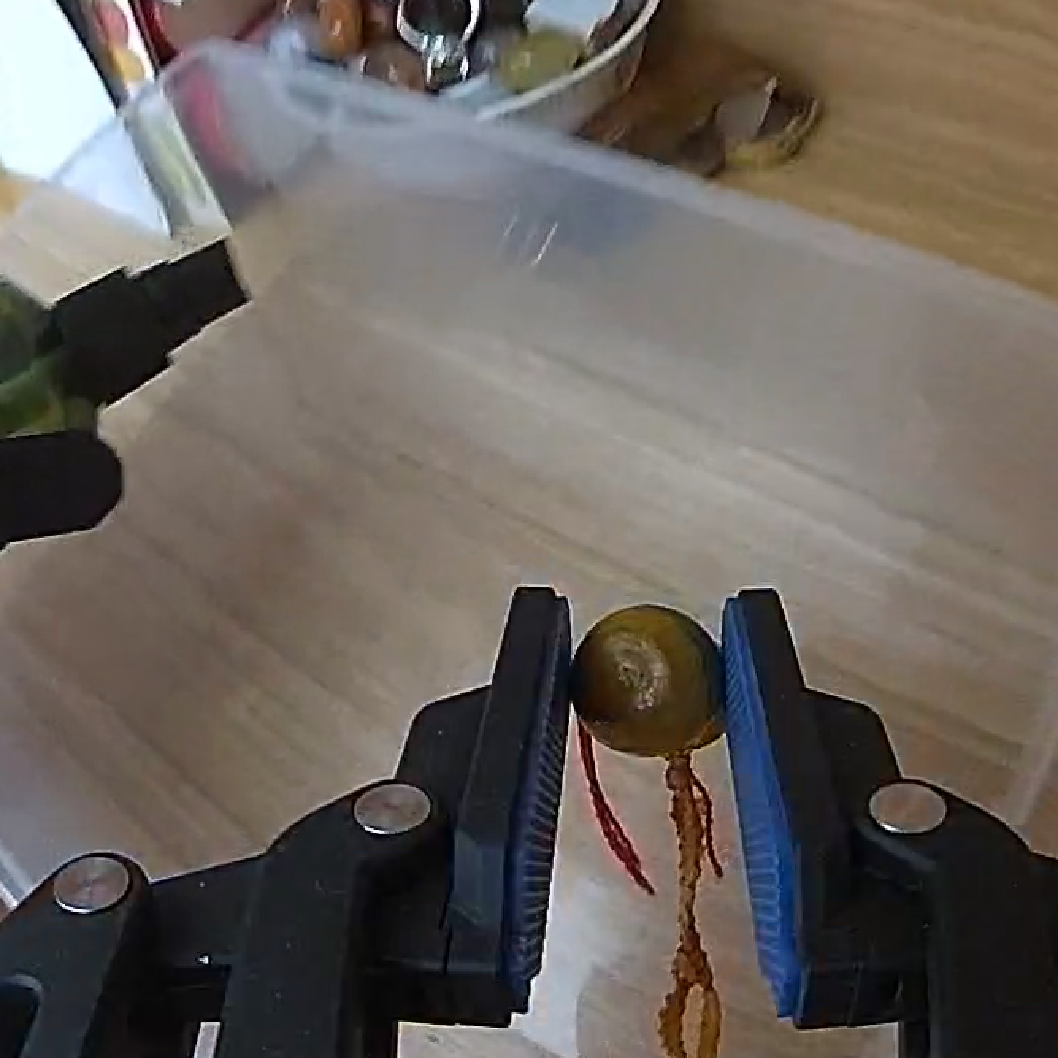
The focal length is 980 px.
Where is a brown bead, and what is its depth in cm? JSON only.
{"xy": [646, 670], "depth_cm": 11.1}
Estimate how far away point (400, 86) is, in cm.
23.1
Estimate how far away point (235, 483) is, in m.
0.235
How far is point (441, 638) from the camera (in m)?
0.205
